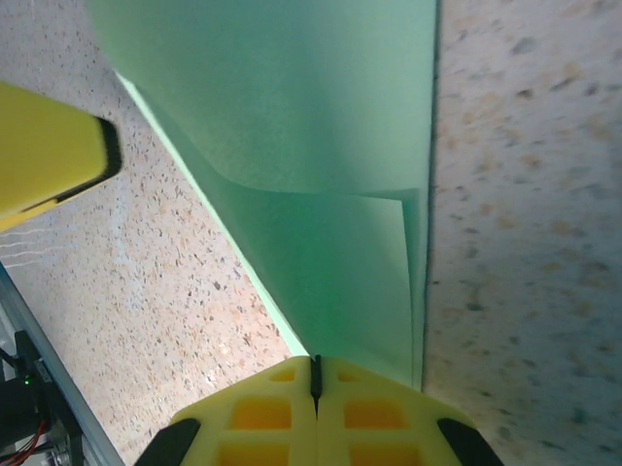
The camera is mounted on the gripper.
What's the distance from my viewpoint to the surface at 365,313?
I'd estimate 10.0 cm.
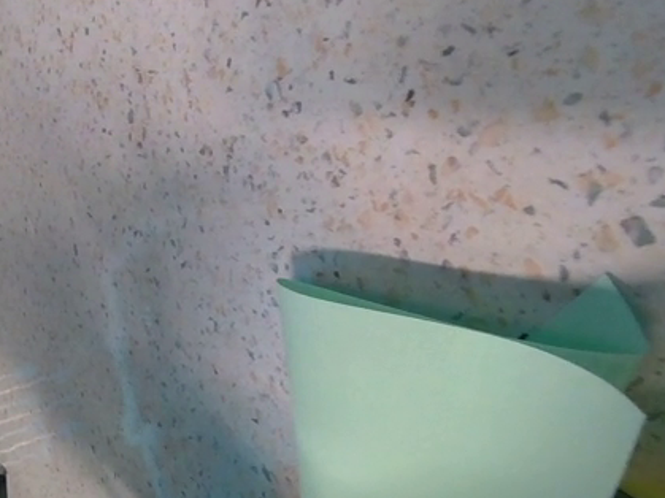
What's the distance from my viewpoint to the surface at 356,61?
I'd estimate 12.3 cm.
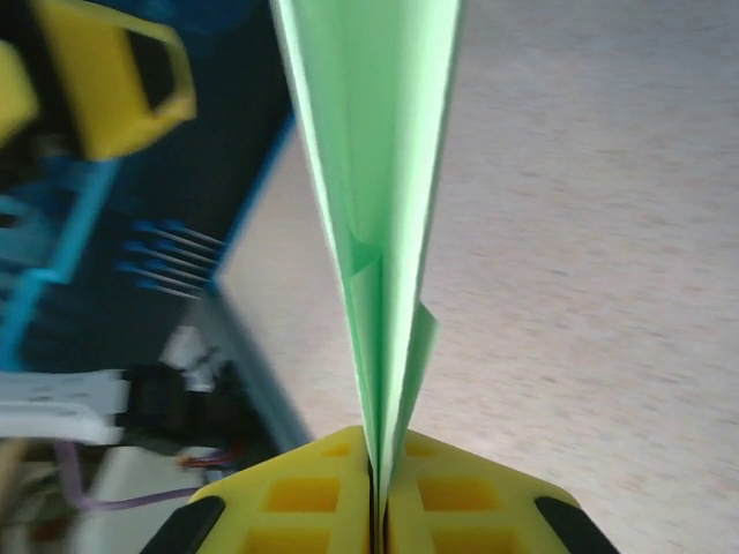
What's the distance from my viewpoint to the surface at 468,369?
I'd estimate 34.9 cm.
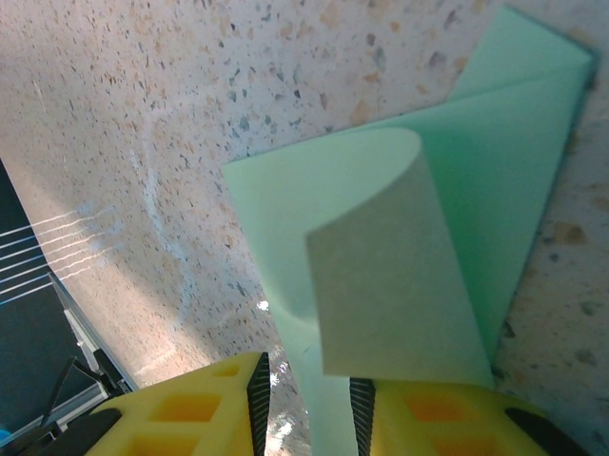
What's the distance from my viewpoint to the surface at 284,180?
I'd estimate 8.6 cm.
